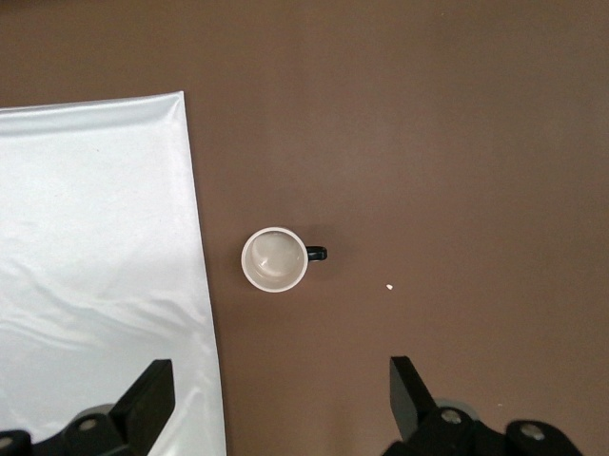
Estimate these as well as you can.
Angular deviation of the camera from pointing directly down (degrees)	5
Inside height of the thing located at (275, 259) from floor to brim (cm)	9
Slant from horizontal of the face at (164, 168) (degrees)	1
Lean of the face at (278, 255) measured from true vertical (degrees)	88
